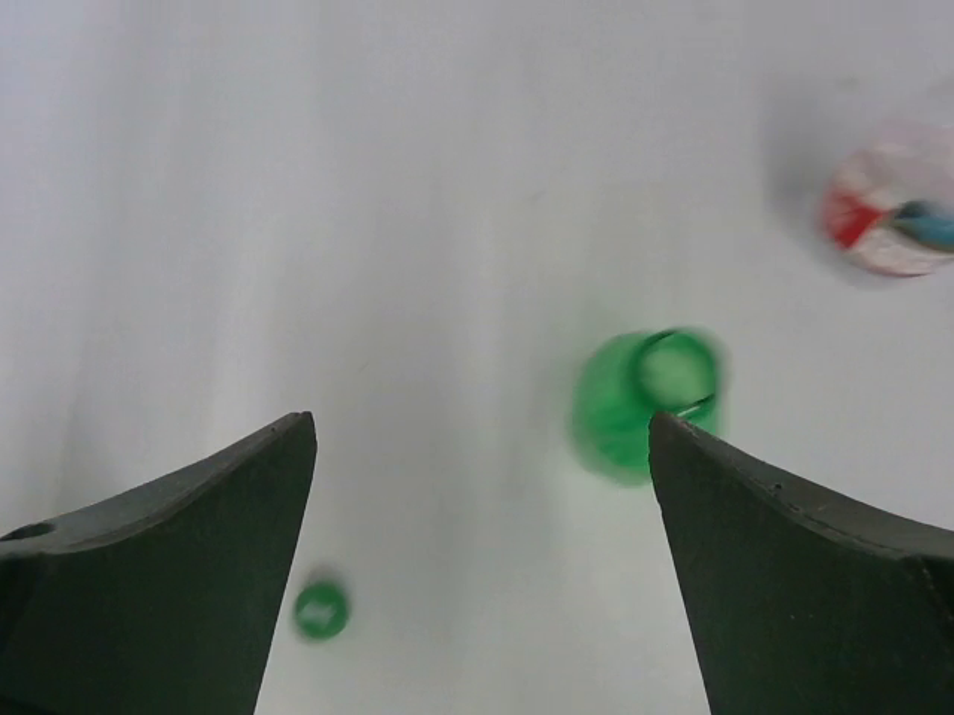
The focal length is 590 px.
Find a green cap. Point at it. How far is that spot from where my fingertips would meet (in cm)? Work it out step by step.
Where the fingertips would meet: pixel (478, 427), depth ≈ 14.9 cm
Green cap: pixel (322, 614), depth ≈ 31.4 cm
Forward = object depth − fingertip depth = 31.4 − 14.9 = 16.5 cm
Right of the fingertips ≈ -8.6 cm
Down from the fingertips ≈ 12.1 cm
Total distance = √(forward² + right² + down²) = √(16.5² + (-8.6)² + 12.1²) = 22.2 cm
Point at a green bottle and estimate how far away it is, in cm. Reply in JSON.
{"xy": [641, 376], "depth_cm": 19.0}
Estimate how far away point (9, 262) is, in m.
0.410
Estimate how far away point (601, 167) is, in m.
0.369
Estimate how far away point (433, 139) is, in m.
0.390
